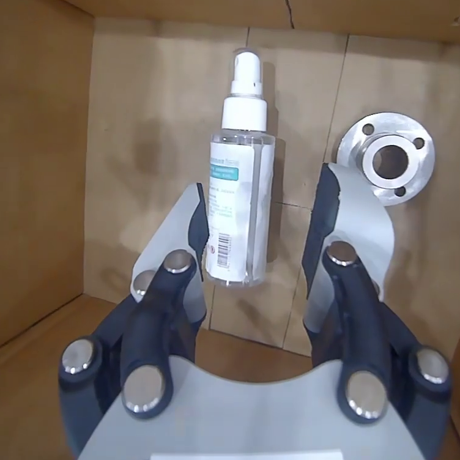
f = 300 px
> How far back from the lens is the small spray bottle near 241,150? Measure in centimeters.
roughly 15.2 cm
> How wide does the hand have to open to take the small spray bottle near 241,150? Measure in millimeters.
roughly 34 mm
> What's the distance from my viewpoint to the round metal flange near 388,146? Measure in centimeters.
roughly 16.9 cm
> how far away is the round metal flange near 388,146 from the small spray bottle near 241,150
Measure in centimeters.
roughly 8.6 cm
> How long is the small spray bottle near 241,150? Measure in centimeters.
roughly 13.4 cm
